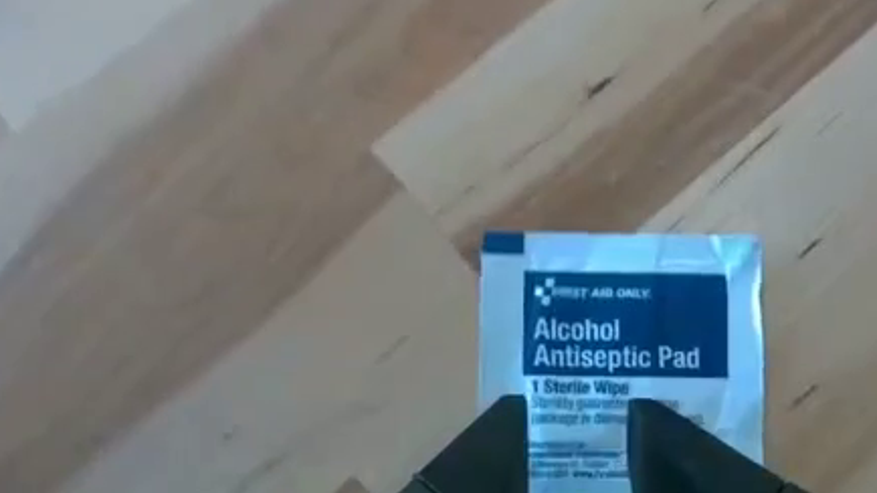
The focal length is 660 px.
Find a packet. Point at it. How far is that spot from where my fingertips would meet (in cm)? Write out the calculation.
Where the fingertips would meet: pixel (588, 432), depth ≈ 11.0 cm
Packet: pixel (619, 314), depth ≈ 12.0 cm
Ahead = object depth − fingertip depth = 12.0 − 11.0 = 1.0 cm
Right of the fingertips ≈ 0.7 cm
Down from the fingertips ≈ -2.0 cm
Straight-line distance = √(ahead² + right² + down²) = √(1.0² + 0.7² + (-2.0)²) = 2.3 cm
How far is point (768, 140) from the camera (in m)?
0.127
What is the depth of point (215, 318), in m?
0.117
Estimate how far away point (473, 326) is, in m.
0.121
